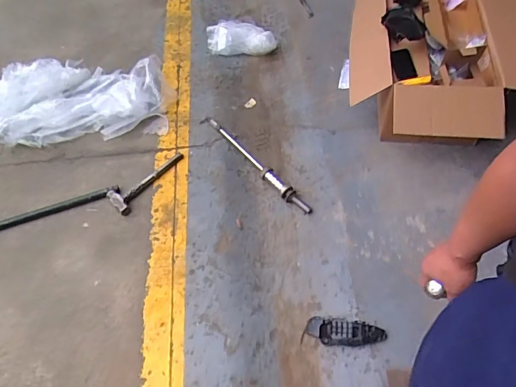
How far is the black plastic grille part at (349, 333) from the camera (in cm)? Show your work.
Endpoints: (303, 329), (387, 337)
Real size ≈ 26.2 cm
Apparent size = √((387 - 303)² + (337 - 329)²) = 84 px
Focal length ≈ 430 px
Depth = focal length · real size / apparent size = 430 · 26.2 / 84 = 134.1 cm
